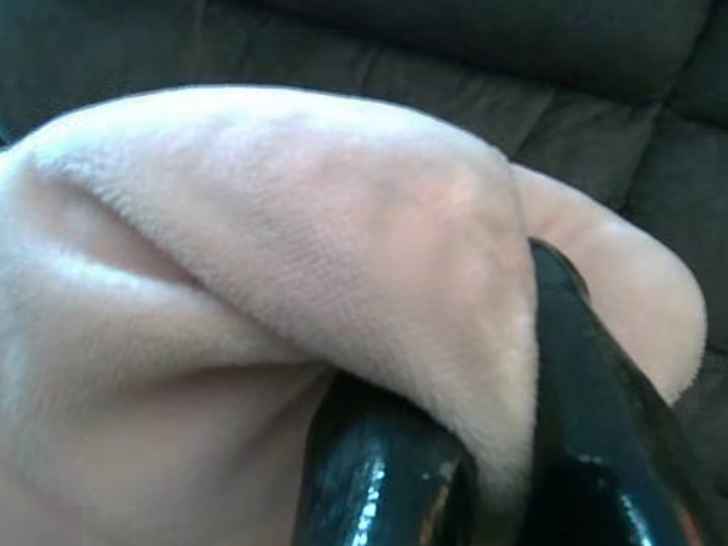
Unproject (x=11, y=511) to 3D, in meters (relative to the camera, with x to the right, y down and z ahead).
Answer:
(-0.050, 0.034, 0.084)

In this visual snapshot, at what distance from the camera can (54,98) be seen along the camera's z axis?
550mm

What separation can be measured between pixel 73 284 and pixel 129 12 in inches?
21.65

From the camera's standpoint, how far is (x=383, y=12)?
0.50 metres

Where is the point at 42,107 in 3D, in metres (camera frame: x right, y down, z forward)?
(-0.300, -0.154, 0.554)

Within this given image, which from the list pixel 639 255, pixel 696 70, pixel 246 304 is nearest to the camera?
pixel 246 304

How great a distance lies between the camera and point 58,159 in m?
0.07

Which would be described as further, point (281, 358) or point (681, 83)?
point (681, 83)

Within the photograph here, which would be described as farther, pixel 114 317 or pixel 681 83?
pixel 681 83

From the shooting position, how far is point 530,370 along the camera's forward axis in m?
0.06

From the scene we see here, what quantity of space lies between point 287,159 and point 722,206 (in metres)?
0.56

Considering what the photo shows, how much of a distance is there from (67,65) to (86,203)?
1.830ft

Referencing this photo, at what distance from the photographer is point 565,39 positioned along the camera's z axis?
487 millimetres

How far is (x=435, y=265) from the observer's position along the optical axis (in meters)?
0.06

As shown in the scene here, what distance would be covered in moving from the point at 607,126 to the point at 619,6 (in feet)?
0.33

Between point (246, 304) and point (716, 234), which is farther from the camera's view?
point (716, 234)

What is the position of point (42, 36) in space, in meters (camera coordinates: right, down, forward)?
(-0.293, -0.215, 0.542)

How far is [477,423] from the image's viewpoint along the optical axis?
0.06 metres

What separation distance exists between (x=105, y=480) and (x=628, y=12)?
514 mm

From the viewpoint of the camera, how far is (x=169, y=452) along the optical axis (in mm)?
75

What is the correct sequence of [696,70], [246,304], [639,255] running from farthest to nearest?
[696,70]
[639,255]
[246,304]

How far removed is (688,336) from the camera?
0.10 metres

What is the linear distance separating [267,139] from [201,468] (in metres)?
0.04
